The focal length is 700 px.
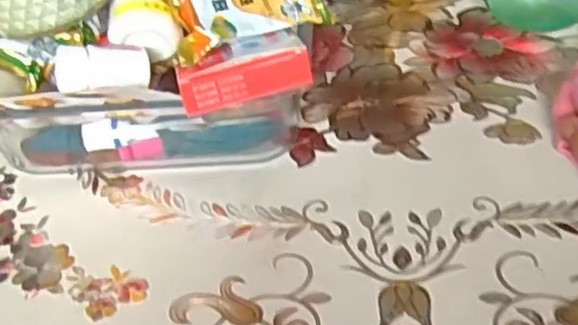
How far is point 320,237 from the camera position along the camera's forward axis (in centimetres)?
39.6

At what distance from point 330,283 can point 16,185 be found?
22.1 centimetres

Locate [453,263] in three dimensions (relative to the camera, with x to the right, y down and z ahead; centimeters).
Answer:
(8.8, 5.4, 37.3)

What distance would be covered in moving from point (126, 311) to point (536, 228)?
0.227 metres

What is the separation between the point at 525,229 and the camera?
38.5cm

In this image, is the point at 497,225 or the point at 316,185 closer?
the point at 497,225

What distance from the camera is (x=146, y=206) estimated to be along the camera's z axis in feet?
1.405

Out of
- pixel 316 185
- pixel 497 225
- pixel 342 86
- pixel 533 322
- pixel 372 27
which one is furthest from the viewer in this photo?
pixel 372 27

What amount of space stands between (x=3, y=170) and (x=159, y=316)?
6.86 inches

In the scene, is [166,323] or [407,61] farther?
[407,61]

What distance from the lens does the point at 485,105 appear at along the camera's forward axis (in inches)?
18.38

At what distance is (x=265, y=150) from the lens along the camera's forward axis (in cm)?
45.2

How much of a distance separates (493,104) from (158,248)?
23.8 cm

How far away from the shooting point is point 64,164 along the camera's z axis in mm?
452

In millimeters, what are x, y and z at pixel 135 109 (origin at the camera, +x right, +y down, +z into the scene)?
(-90, -31, 410)

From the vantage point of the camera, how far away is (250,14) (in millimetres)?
387

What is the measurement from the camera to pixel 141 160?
45.0 cm

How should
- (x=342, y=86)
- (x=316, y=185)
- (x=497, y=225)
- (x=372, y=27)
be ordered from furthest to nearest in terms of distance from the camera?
(x=372, y=27), (x=342, y=86), (x=316, y=185), (x=497, y=225)

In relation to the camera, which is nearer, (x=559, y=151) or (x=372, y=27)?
(x=559, y=151)

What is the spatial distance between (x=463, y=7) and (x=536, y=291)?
283mm

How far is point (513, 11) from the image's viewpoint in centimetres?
52.8

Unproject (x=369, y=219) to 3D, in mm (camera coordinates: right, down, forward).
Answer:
(47, 33, 403)

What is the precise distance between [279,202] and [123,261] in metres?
0.096
